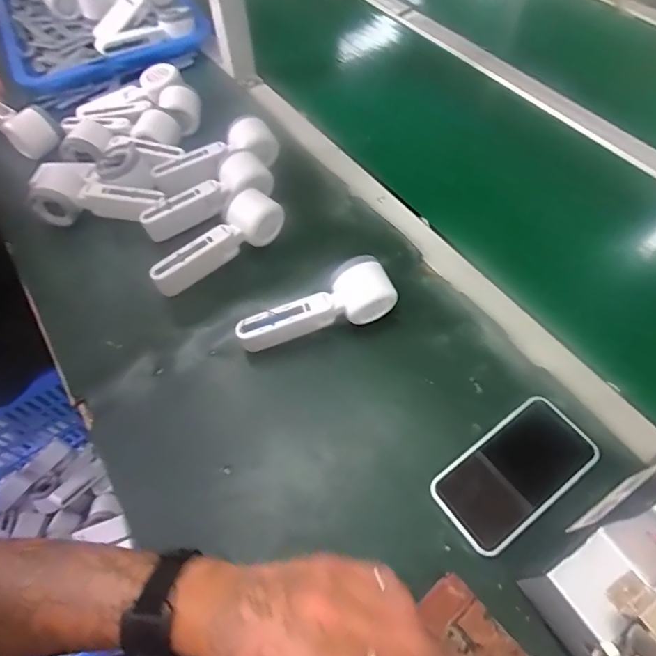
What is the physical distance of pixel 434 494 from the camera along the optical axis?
17.00 inches

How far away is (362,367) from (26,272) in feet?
1.41

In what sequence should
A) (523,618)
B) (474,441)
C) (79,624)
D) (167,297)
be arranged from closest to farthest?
(79,624) < (523,618) < (474,441) < (167,297)

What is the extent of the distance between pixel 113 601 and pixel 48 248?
44.6cm

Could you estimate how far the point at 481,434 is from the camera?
45.5 cm

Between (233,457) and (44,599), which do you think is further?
(233,457)

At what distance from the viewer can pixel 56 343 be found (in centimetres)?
53.1

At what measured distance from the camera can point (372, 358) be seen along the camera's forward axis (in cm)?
50.0

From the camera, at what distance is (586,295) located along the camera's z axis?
4.789 ft

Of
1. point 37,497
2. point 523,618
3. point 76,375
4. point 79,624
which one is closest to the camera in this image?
point 79,624

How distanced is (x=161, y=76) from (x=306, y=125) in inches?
8.87

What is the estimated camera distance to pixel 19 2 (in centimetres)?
83.1

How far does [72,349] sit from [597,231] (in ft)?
4.60

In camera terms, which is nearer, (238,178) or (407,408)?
(407,408)

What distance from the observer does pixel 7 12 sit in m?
0.82

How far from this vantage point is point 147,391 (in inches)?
19.40

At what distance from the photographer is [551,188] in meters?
1.39

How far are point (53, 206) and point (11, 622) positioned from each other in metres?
0.45

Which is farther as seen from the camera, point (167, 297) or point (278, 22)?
point (278, 22)

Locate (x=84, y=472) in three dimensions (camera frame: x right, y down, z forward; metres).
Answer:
(-0.488, 0.288, 0.970)

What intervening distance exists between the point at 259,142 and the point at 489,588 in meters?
0.56

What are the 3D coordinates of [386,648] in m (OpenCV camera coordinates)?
(0.032, 0.175, 0.271)

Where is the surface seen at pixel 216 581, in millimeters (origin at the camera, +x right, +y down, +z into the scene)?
(-76, 171, 333)
